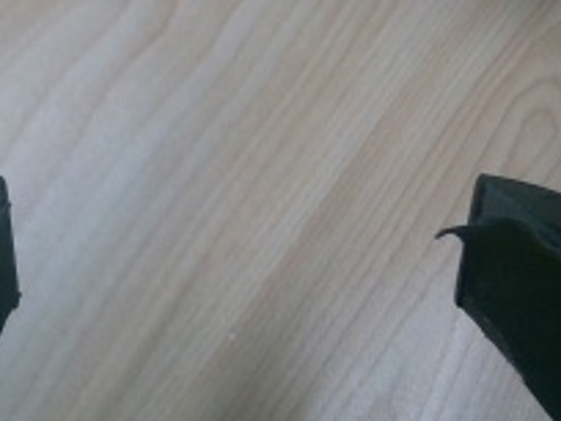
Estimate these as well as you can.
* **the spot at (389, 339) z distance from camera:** 151mm.
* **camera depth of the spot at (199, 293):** 146mm.
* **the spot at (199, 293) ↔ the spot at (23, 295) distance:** 43mm.
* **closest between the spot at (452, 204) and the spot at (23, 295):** The spot at (23, 295).
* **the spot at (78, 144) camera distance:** 158mm.
